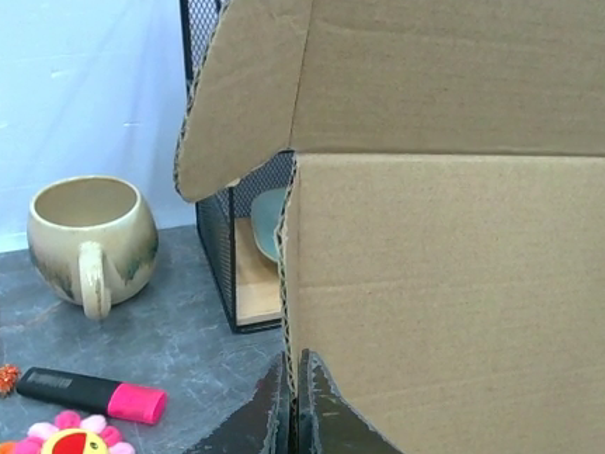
The camera sees the pink highlighter located at x=76, y=391 at a depth of 15 inches.
The overall length of the pink highlighter located at x=76, y=391 works out to 4 inches.
From where the picture was taken, the box located at x=513, y=229 is about 7 inches away.
The width of the pink highlighter located at x=76, y=391 is 1 inch.
